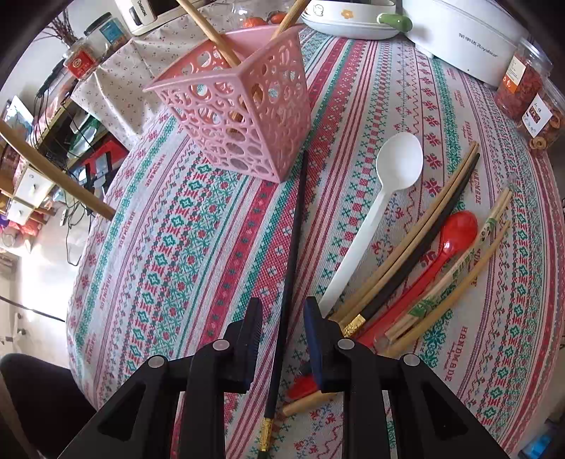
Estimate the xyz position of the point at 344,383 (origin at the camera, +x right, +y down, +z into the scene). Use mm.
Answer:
(21, 48, 64)

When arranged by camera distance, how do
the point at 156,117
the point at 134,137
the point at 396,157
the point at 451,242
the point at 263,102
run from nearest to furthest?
the point at 263,102 → the point at 451,242 → the point at 396,157 → the point at 156,117 → the point at 134,137

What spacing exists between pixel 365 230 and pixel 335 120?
10.7 centimetres

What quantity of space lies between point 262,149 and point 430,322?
0.151m

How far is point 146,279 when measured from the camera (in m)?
0.160

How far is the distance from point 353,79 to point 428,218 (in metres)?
0.174

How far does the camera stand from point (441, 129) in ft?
0.483

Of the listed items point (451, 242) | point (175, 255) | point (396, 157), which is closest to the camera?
point (451, 242)

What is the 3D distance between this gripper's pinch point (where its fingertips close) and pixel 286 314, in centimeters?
0.6

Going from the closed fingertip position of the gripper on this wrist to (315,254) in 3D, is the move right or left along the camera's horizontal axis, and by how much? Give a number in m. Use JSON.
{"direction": "right", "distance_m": 0.019}

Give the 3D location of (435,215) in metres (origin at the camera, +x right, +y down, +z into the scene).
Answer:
(0.109, -0.024, 0.128)

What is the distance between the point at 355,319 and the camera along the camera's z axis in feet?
0.398

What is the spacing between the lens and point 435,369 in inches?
4.05

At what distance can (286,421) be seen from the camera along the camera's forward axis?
11.2 centimetres

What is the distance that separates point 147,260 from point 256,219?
0.107 m

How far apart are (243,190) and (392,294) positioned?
13.0 centimetres

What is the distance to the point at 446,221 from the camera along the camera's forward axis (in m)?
0.126

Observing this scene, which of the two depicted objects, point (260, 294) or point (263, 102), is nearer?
point (263, 102)

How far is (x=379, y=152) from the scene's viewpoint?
14.4cm

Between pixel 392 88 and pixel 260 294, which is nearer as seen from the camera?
pixel 260 294

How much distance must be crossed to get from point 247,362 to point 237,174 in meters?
0.144

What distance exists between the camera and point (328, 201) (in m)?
0.148

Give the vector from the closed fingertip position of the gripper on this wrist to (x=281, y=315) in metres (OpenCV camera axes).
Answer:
(-0.003, 0.006, 0.003)

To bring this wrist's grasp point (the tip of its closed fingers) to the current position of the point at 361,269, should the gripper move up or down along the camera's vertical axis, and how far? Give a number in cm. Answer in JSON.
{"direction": "up", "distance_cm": 2.3}

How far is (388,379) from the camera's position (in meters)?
0.062

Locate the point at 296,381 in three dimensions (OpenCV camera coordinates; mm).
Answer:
(8, 85, 121)

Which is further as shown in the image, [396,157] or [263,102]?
[396,157]
